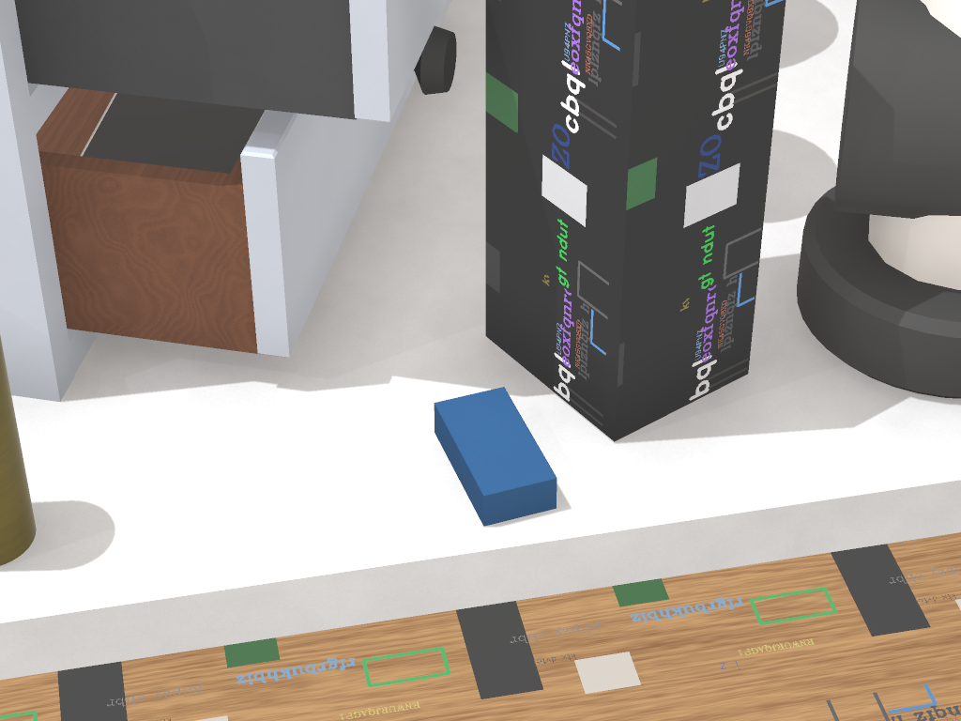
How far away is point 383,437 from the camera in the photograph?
74.5cm

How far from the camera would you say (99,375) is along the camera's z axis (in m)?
0.77

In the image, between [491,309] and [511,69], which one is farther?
[491,309]

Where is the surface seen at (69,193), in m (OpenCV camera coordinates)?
(-0.144, -0.059, 0.731)

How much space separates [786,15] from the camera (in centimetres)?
98.3

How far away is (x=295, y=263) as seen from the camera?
74.5 centimetres

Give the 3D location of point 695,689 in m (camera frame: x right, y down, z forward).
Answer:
(0.155, 0.237, 1.494)

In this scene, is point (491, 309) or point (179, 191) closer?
point (179, 191)

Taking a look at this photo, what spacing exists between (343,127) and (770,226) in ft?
0.60

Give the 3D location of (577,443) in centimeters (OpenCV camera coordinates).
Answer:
(3.5, 3.0, 74.2)

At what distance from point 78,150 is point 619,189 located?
0.28 m

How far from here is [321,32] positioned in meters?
0.67

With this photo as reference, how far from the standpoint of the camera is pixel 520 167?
2.371 feet

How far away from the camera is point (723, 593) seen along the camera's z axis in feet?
5.15

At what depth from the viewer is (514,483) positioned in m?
0.70

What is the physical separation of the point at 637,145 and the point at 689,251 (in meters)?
0.06

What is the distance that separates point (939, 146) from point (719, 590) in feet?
2.94

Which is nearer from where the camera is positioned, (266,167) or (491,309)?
(266,167)

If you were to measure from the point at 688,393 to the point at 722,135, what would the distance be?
4.26 inches

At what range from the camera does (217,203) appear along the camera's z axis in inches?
28.34

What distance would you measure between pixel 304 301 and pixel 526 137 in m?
0.11
